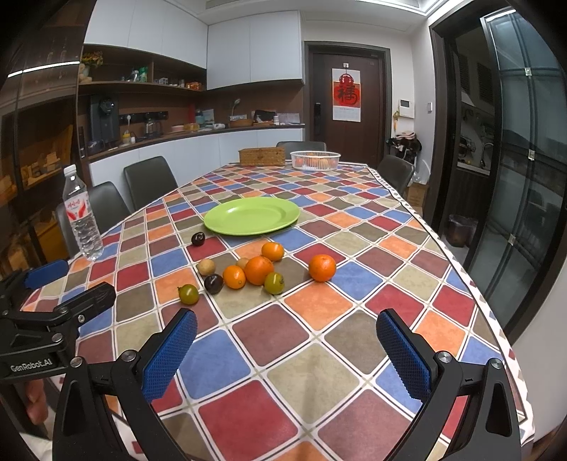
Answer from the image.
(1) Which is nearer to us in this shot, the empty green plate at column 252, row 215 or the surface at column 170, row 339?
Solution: That's the surface at column 170, row 339.
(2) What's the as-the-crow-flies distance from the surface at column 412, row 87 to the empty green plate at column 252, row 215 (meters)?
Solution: Around 2.55 metres, point to point.
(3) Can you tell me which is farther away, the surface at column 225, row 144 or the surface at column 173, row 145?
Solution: I think the surface at column 225, row 144.
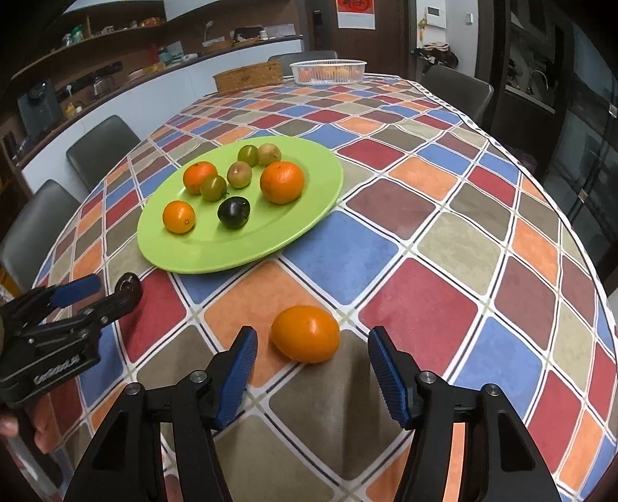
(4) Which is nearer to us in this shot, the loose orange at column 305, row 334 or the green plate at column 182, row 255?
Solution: That's the loose orange.
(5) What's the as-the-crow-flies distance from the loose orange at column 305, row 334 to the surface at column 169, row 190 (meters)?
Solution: Around 0.24 metres, point to point.
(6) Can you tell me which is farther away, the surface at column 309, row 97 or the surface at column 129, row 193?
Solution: I think the surface at column 309, row 97.
